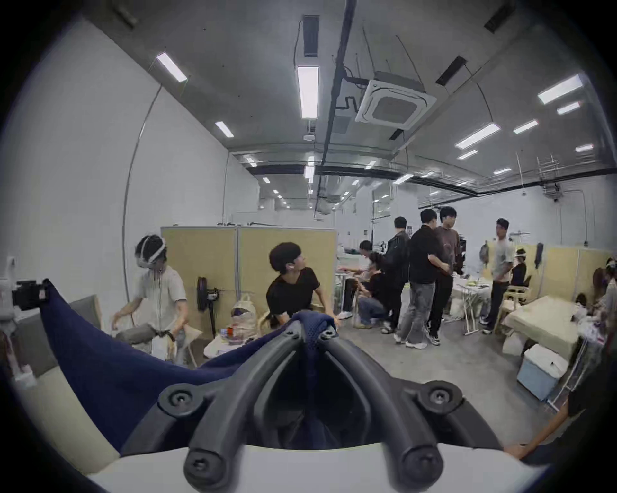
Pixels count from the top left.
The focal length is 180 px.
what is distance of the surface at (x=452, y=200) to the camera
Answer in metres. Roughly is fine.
7.07 m.
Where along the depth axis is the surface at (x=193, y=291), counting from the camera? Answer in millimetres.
1714 mm.
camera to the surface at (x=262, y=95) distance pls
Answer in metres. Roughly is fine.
3.84 m.
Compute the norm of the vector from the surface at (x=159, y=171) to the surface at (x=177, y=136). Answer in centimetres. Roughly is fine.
59 cm.
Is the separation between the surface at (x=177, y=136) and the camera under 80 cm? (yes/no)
No.
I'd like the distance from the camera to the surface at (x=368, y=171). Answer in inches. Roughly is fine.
243 in.
